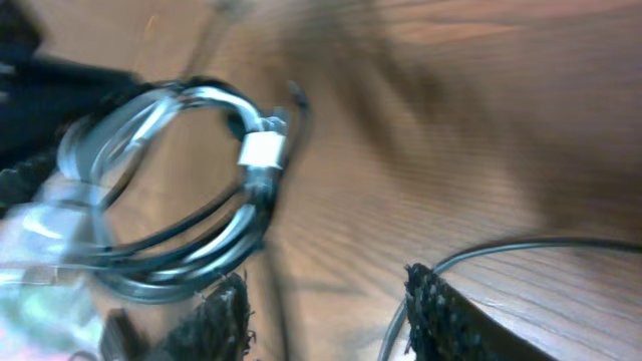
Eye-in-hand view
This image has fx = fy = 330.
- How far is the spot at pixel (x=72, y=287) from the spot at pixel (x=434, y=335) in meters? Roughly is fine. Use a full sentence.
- Going straight from the spot at pixel (x=72, y=287) to the spot at pixel (x=434, y=335) covers 0.99m.
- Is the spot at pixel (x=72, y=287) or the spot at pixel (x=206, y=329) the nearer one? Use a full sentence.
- Between the spot at pixel (x=72, y=287) and the spot at pixel (x=206, y=329), the lens is nearest to the spot at pixel (x=206, y=329).
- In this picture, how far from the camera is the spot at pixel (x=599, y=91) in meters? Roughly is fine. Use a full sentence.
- The range from the camera to the spot at pixel (x=599, y=91) is 0.15m.
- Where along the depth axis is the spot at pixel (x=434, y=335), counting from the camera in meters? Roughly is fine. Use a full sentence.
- Along the camera's viewing axis, the spot at pixel (x=434, y=335) is 0.07m out.
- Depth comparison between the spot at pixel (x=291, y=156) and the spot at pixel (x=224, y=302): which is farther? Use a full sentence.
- Given the spot at pixel (x=291, y=156) and the spot at pixel (x=224, y=302), the farther one from the lens is the spot at pixel (x=291, y=156).
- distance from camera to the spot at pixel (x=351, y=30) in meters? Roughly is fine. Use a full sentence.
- The distance from the camera to the spot at pixel (x=351, y=30) is 0.28m.
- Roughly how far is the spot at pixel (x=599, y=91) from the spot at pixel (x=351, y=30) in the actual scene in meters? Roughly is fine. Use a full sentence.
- The real-world distance between the spot at pixel (x=599, y=91) and the spot at pixel (x=351, y=30) is approximately 0.19m.
